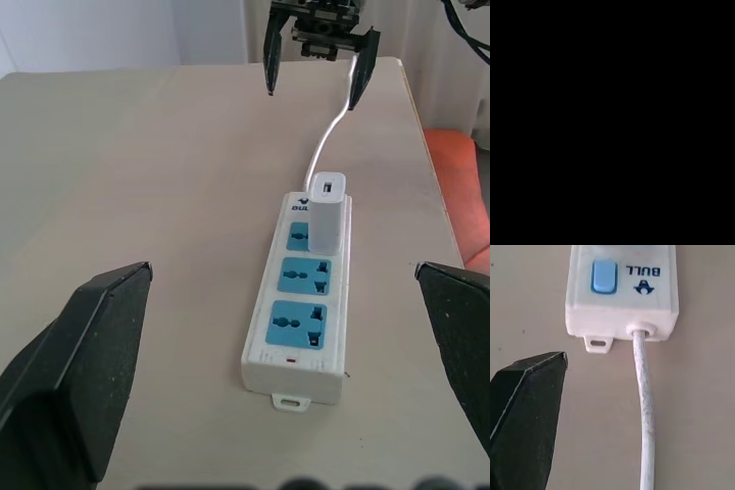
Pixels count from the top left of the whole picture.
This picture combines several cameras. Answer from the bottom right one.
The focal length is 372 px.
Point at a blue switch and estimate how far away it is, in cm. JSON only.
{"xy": [603, 276], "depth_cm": 18.2}
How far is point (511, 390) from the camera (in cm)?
7.0
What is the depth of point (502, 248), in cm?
23.1
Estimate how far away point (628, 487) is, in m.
0.182
